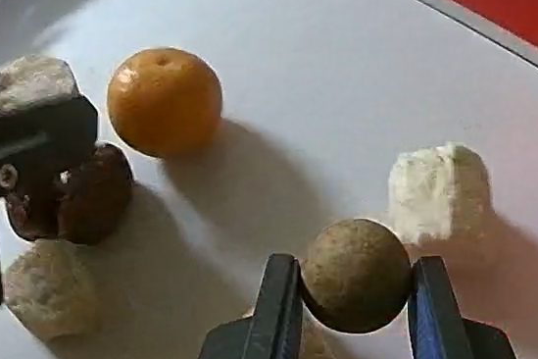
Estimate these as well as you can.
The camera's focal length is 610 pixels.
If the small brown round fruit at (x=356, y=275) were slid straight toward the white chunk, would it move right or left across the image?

right

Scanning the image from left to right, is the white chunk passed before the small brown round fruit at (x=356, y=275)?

no

